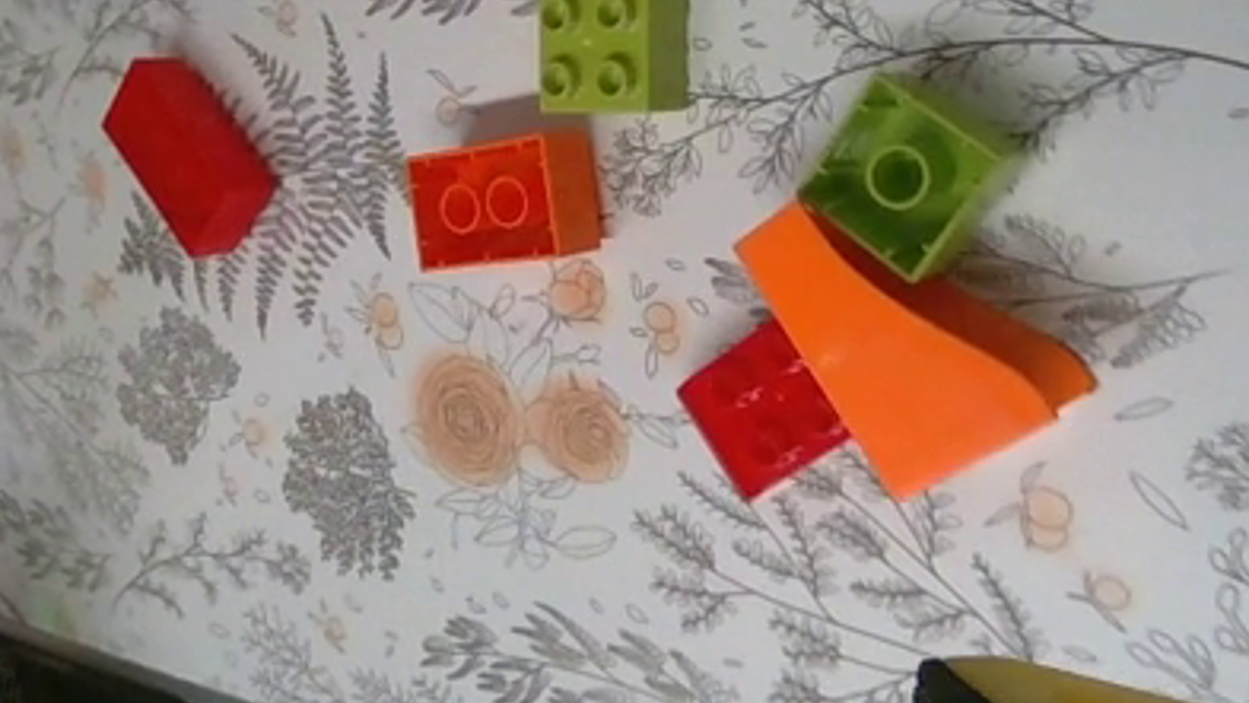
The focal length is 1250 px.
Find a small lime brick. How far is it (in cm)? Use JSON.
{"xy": [614, 39], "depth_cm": 29.7}
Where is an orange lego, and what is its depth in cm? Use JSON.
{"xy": [494, 201], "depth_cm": 32.3}
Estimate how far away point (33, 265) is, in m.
0.510
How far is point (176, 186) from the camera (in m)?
0.405
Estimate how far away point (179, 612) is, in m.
0.473
